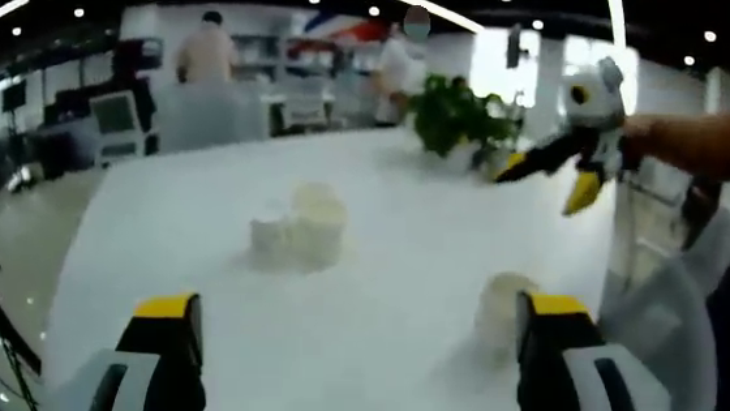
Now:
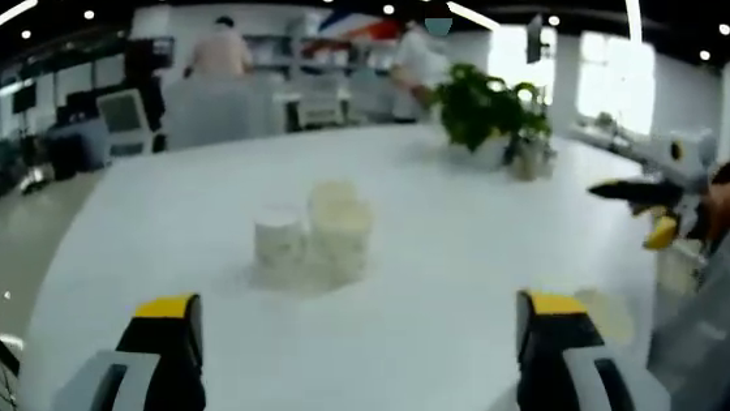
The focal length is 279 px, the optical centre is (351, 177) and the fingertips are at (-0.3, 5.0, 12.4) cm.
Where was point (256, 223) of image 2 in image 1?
[251, 221]
